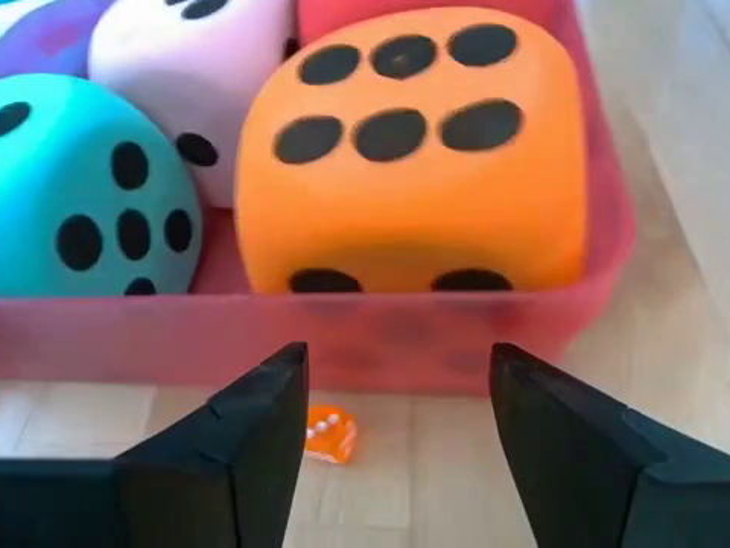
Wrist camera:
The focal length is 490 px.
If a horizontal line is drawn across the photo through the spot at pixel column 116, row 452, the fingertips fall above it.
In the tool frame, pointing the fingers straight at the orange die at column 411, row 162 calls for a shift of 4mm to the right and 42mm up.
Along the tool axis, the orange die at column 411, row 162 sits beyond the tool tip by 21mm.
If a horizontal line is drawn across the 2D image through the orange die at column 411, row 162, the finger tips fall below it.
